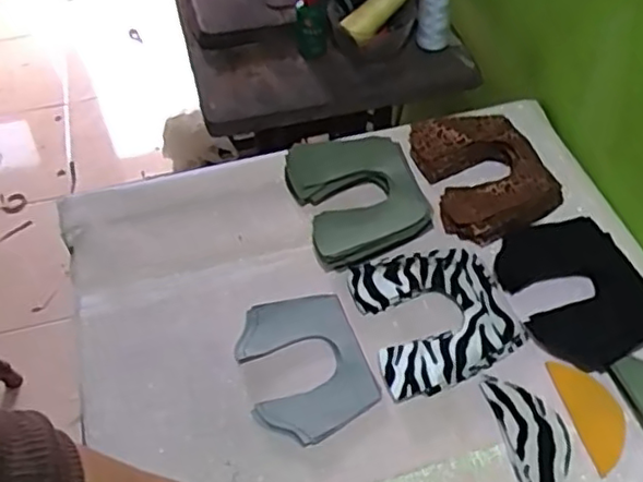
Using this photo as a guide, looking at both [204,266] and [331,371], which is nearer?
[331,371]

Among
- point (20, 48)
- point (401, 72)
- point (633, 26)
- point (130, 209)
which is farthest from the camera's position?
point (20, 48)

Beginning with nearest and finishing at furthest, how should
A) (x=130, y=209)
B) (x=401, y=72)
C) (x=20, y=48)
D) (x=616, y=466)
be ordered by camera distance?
1. (x=616, y=466)
2. (x=130, y=209)
3. (x=401, y=72)
4. (x=20, y=48)

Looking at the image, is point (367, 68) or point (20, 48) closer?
point (367, 68)

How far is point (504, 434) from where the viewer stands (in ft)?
2.015

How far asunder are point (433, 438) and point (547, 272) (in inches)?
8.96

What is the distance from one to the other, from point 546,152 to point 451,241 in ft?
0.657

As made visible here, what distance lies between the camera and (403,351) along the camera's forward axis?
25.98 inches

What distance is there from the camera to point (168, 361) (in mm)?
684

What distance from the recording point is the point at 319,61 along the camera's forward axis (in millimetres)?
983

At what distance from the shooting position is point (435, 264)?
0.724 meters

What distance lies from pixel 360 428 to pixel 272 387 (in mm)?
91

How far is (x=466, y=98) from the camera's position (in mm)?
966

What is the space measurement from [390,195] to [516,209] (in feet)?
0.462

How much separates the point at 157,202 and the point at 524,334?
429 millimetres

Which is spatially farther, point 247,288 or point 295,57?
point 295,57

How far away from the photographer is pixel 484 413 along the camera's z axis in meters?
0.627

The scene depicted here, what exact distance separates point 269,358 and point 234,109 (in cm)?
40.0

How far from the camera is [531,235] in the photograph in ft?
2.473

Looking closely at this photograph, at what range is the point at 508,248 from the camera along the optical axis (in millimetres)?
749

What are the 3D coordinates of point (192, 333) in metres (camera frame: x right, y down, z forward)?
(-0.131, 0.094, 0.700)

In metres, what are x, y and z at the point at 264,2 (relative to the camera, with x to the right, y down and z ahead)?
(-0.087, -0.364, 1.050)

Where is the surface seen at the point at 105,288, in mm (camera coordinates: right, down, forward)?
(-235, 52, 747)
